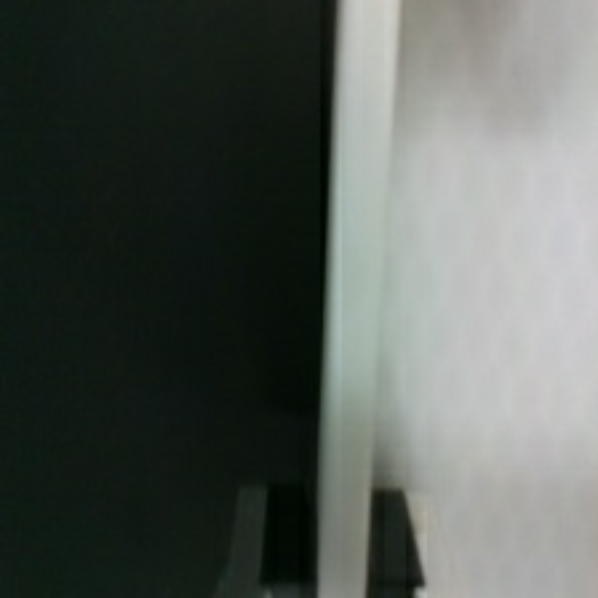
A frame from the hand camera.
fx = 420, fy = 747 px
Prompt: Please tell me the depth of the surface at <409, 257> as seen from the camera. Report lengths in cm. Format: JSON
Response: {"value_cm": 7.0}

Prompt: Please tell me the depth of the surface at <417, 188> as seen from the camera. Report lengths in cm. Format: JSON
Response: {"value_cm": 7.0}

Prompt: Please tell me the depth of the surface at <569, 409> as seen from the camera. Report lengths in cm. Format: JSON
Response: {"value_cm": 8.5}

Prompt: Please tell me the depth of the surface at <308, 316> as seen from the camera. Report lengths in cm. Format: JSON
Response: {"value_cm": 8.8}

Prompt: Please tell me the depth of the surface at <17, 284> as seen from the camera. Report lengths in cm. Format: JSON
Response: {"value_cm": 9.1}

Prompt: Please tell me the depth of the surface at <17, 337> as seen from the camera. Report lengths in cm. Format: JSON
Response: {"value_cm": 9.3}

